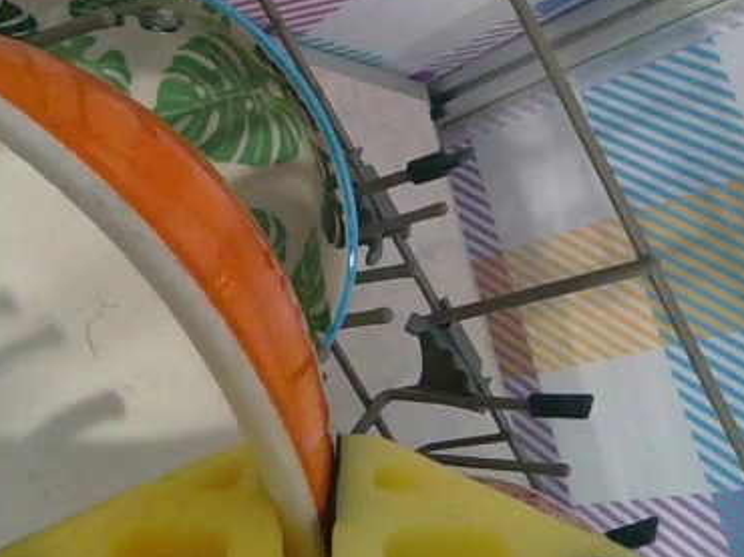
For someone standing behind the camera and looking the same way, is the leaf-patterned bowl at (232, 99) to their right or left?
left
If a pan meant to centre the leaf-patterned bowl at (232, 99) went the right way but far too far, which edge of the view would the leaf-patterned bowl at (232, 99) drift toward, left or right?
right
